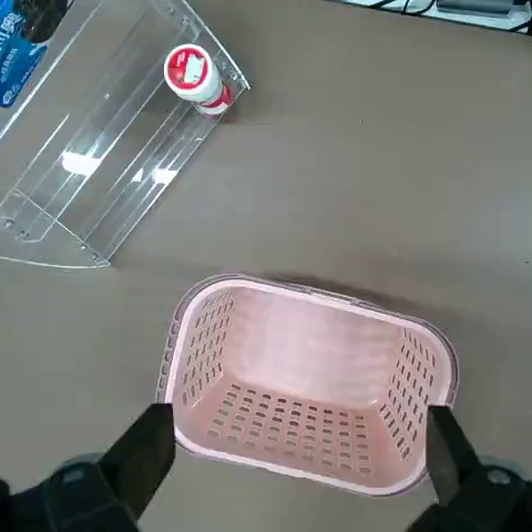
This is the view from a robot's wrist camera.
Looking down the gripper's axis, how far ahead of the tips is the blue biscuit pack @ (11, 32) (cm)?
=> 20.8 centimetres
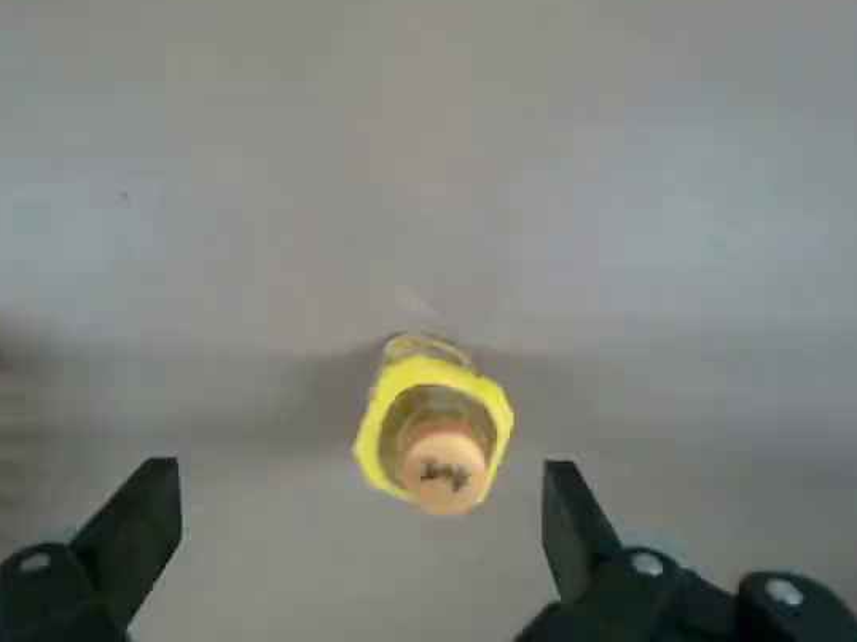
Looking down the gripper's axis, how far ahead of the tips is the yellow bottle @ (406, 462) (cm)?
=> 10.7 centimetres
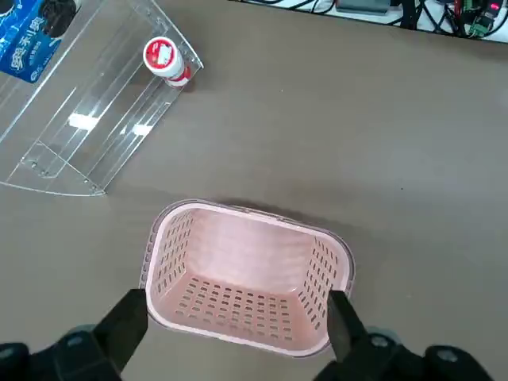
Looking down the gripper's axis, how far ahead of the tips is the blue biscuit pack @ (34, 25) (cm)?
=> 20.8 centimetres
